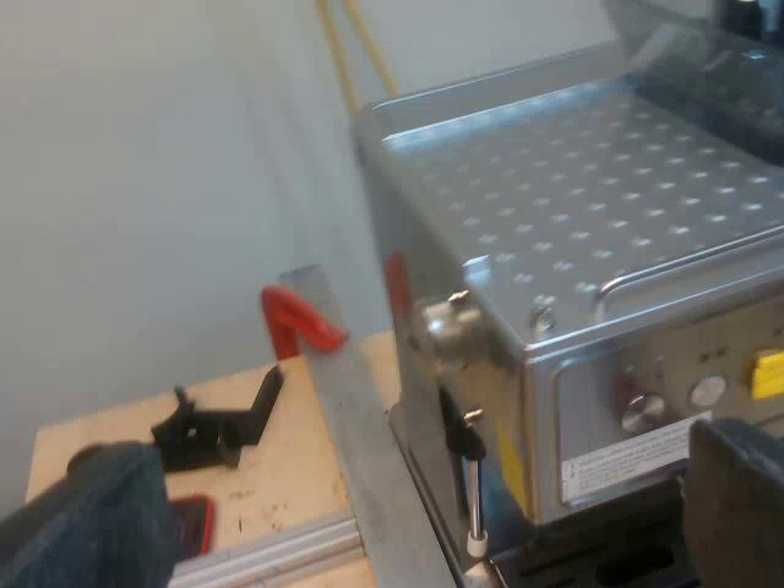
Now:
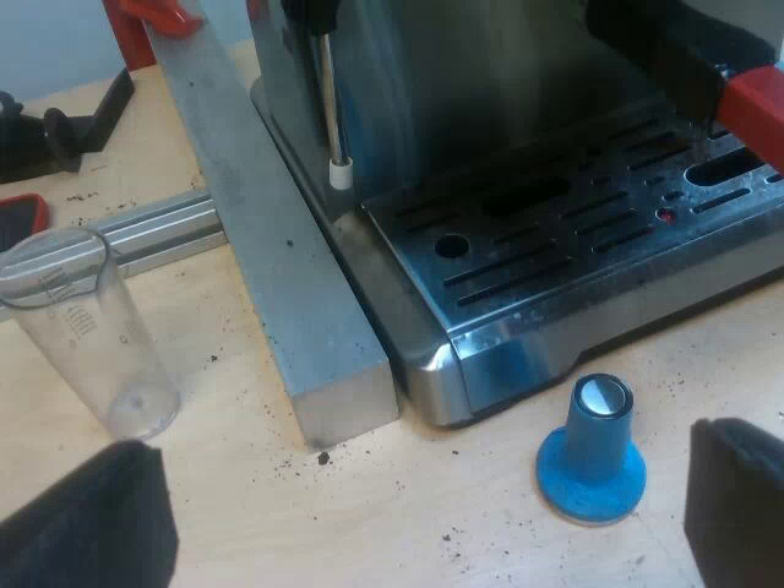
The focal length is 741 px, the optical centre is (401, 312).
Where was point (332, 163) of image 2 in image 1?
[471, 536]
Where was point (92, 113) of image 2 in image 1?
[249, 407]
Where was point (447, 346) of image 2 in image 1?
out of view
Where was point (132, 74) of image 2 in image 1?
[281, 364]
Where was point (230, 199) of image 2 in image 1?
[376, 533]
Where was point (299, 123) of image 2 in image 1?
[440, 481]
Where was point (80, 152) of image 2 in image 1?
[239, 446]
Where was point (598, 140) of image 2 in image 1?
hidden
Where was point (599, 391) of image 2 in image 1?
out of view
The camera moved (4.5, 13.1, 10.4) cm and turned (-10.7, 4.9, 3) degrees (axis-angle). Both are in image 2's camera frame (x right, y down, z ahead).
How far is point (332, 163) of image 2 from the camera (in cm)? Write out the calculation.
Match in image 1: (471, 536)
Lens distortion: small
Without the rotation = (471, 536) rotated by (10.7, -4.9, -3) degrees = (413, 389)
Shift in y = 389 - 163 = 226 px
Pixels from centre = 389 - 312 = 77 px
Depth = (focal length * move down - pixels from centre * move ahead) / shift = (741 * 13.1 - 77 * 10.4) / 226 = (9707.1 - 800.8) / 226 = 8906.3 / 226 = 39.4 cm
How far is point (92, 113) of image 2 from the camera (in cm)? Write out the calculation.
Match in image 1: (249, 407)
Lens distortion: small
Without the rotation = (249, 407) rotated by (10.7, -4.9, -3) degrees = (185, 278)
Shift in y = 278 - 113 = 165 px
Pixels from centre = 278 - 312 = -34 px
Depth = (focal length * move down - pixels from centre * move ahead) / shift = (741 * 13.1 - (-34) * 10.4) / 165 = (9707.1 - (-353.6)) / 165 = 10060.7 / 165 = 61.0 cm
